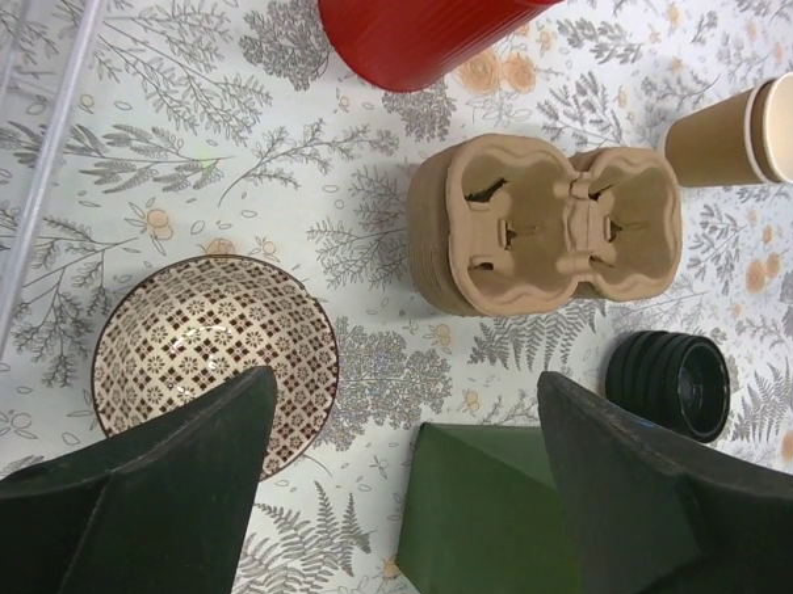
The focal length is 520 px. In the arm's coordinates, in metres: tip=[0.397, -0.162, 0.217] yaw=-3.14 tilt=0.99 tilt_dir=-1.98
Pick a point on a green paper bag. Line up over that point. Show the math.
Green paper bag: pixel (486, 544)
Going straight down, the gripper lands at: (249, 347)
Offset right in the image: about 0.110 m
Offset up in the image: about -0.109 m
Image right, in the arm's axes = (cos(yaw), sin(yaw)) = (cos(-3.14), sin(-3.14)) = (-1.000, -0.002)
Image up, in the arm's axes = (-sin(yaw), cos(yaw)) = (0.002, -1.000)
Move = offset right * image right + offset up * image up = 0.110 * (-1.000, -0.002) + (-0.109) * (0.002, -1.000) = (-0.110, 0.109) m
New position = tip + move = (0.397, -0.162) + (-0.110, 0.109) = (0.287, -0.053) m
Distance to move = sqrt((-0.110)^2 + 0.109^2) = 0.155 m
Lined up to begin with (within 0.02 m)? 0.155 >= 0.02, so no
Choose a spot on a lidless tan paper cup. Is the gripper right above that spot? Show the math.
Lidless tan paper cup: pixel (756, 137)
Going straight down, the gripper lands at: (249, 347)
Offset right in the image: about 0.366 m
Offset up in the image: about 0.162 m
Image right, in the arm's axes = (cos(yaw), sin(yaw)) = (cos(-3.14), sin(-3.14)) = (-1.000, -0.002)
Image up, in the arm's axes = (-sin(yaw), cos(yaw)) = (0.002, -1.000)
Move = offset right * image right + offset up * image up = 0.366 * (-1.000, -0.002) + 0.162 * (0.002, -1.000) = (-0.366, -0.163) m
New position = tip + move = (0.397, -0.162) + (-0.366, -0.163) = (0.031, -0.325) m
Distance to move = sqrt((-0.366)^2 + (-0.163)^2) = 0.401 m
Lined up (within 0.02 m)? 0.401 >= 0.02, so no
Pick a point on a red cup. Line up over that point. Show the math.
Red cup: pixel (401, 45)
Going straight down, the gripper lands at: (249, 347)
Offset right in the image: about 0.072 m
Offset up in the image: about 0.177 m
Image right, in the arm's axes = (cos(yaw), sin(yaw)) = (cos(-3.14), sin(-3.14)) = (-1.000, -0.002)
Image up, in the arm's axes = (-sin(yaw), cos(yaw)) = (0.002, -1.000)
Move = offset right * image right + offset up * image up = 0.072 * (-1.000, -0.002) + 0.177 * (0.002, -1.000) = (-0.072, -0.177) m
New position = tip + move = (0.397, -0.162) + (-0.072, -0.177) = (0.325, -0.339) m
Distance to move = sqrt((-0.072)^2 + (-0.177)^2) = 0.191 m
Lined up to begin with (within 0.02 m)? 0.191 >= 0.02, so no
